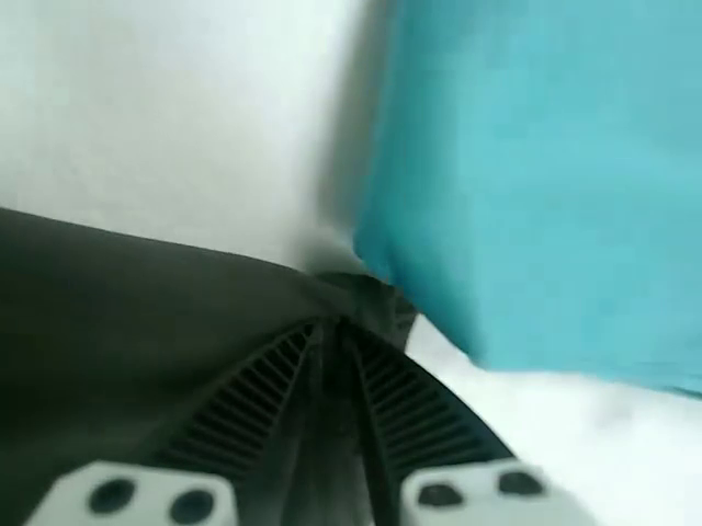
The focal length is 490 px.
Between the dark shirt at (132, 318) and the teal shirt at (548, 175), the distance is 4 in.
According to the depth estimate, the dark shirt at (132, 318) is 5 in from the camera.
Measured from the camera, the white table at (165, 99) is 5 in away.
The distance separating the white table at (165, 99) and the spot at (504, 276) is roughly 4 in.
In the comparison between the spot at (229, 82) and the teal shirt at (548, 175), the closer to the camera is the teal shirt at (548, 175).
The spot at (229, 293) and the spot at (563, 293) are 3 in apart.
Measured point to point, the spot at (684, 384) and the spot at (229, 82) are 5 in apart.
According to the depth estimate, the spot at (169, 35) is 5 in from the camera.
